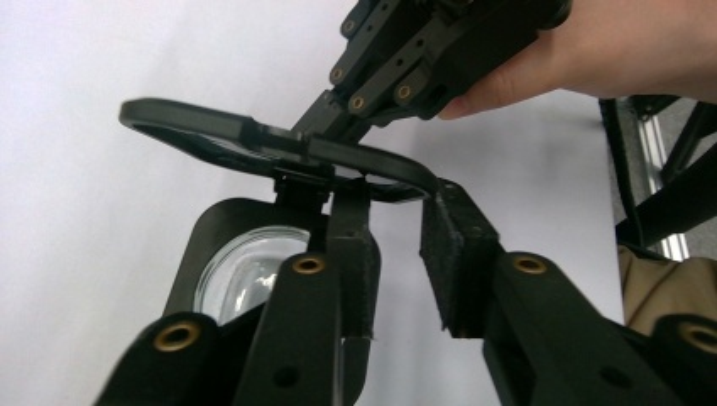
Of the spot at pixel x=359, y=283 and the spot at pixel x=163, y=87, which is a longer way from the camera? the spot at pixel x=163, y=87
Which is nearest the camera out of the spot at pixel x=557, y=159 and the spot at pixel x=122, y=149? the spot at pixel x=122, y=149
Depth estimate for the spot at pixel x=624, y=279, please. 0.305 m
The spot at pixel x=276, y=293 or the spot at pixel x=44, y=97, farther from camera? the spot at pixel x=44, y=97
